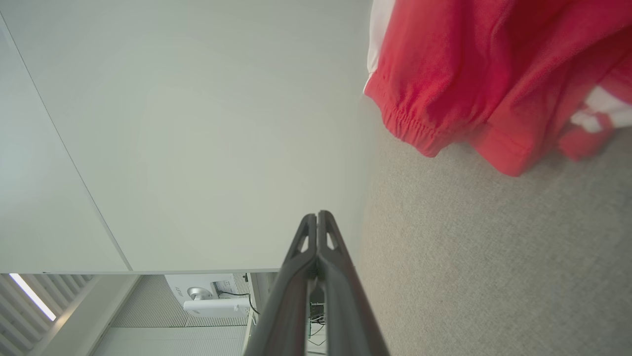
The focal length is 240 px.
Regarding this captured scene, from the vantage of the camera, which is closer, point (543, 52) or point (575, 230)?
point (543, 52)

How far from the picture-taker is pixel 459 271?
0.651 ft

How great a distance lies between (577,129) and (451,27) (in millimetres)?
72

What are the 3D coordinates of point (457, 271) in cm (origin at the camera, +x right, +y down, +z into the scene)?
(11.8, 6.1, 20.1)

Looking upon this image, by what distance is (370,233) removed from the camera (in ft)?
1.483

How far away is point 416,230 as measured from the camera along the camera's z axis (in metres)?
0.263

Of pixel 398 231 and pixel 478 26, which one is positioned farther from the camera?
pixel 398 231

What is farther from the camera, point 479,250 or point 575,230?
point 479,250

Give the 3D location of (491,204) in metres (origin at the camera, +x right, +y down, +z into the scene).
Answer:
(0.121, 0.004, 0.166)

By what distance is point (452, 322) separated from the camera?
21.0 centimetres

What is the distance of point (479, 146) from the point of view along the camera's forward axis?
14.3 cm

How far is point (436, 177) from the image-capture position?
0.744ft

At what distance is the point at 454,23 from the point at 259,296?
1.241m

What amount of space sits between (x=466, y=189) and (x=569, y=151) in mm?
80

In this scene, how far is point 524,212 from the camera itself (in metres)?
0.142

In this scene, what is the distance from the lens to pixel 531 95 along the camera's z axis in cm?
10.3

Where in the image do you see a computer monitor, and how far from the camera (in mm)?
[208,297], 1256 mm

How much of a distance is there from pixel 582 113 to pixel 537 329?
0.122 metres
